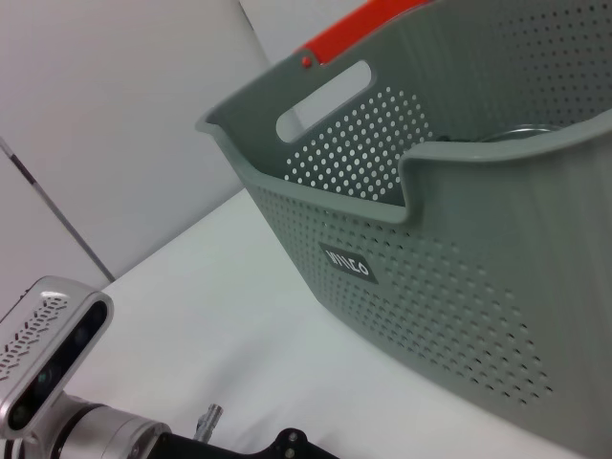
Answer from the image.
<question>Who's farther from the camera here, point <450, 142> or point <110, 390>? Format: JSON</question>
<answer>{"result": "point <110, 390>"}</answer>
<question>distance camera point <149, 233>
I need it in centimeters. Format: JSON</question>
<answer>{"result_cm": 86.4}</answer>
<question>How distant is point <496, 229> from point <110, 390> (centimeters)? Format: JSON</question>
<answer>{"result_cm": 48.0}</answer>
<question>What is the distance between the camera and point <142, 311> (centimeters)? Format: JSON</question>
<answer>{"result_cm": 69.6}</answer>
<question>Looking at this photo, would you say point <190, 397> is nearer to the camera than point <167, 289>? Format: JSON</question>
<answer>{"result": true}</answer>
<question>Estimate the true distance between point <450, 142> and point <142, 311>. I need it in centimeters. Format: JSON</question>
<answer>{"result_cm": 56.5}</answer>
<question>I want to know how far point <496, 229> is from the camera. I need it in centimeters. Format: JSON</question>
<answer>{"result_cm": 21.9}</answer>
